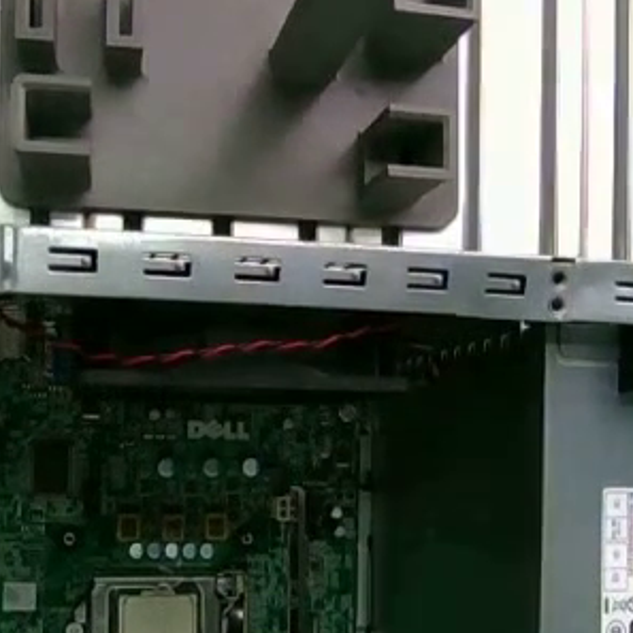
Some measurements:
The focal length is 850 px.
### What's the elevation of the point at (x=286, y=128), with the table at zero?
0.0 cm

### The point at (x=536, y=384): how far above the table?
14.6 cm

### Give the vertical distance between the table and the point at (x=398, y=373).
15.0 cm

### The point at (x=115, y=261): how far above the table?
16.7 cm

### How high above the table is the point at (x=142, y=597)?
1.6 cm

